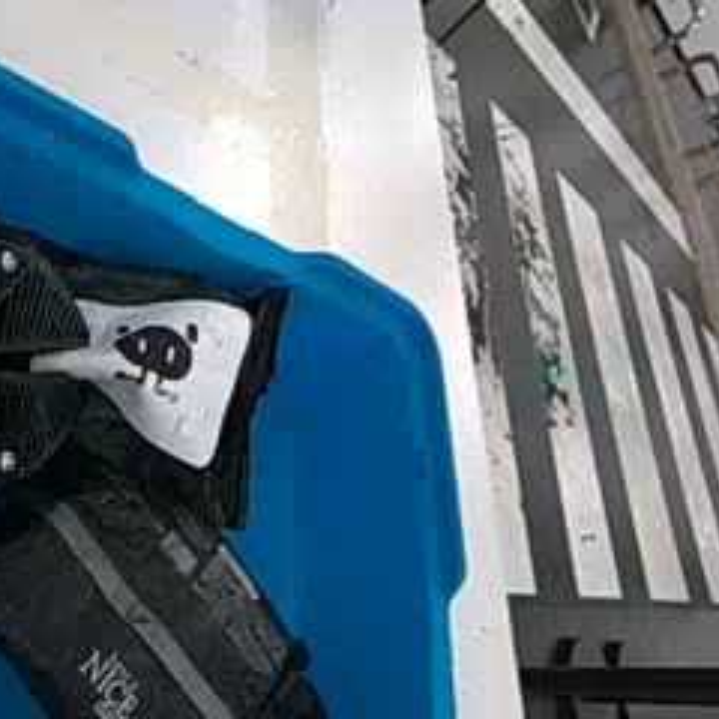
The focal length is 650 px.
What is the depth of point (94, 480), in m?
0.204
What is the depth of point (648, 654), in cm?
253.9
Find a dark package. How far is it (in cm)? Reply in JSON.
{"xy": [103, 588], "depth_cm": 19.5}
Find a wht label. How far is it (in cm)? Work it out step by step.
Location: (160, 360)
Opposite edges: (120, 413), (190, 301)
Size in the image = sqrt((190 - 120)**2 + (413 - 301)**2) = 132 px
Real size ~ 4.0 cm
Distance = focal length * real size / size in the image = 650 * 4.0 / 132 = 19.7 cm
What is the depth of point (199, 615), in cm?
21.6
